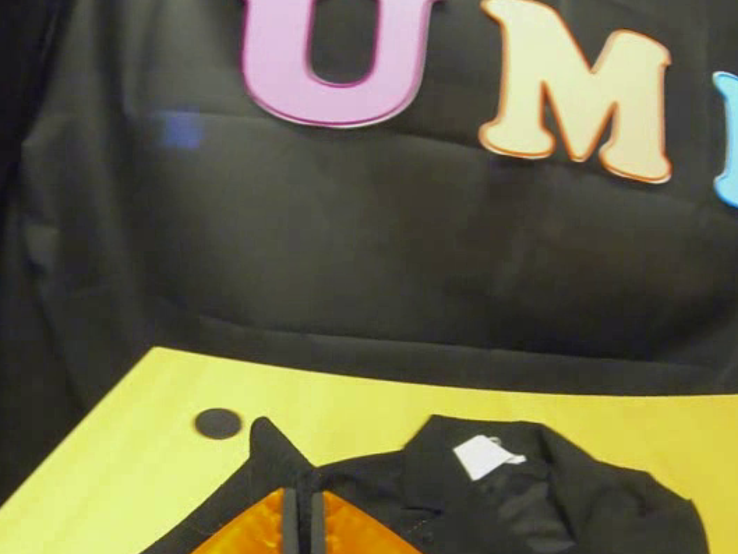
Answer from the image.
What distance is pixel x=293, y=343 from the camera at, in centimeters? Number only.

69.9

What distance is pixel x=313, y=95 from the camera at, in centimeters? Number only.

57.2

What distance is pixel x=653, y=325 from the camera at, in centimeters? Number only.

67.6

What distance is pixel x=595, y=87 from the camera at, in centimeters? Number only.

53.6

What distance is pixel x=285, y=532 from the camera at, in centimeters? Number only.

10.2

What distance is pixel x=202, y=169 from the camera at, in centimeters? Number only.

62.0

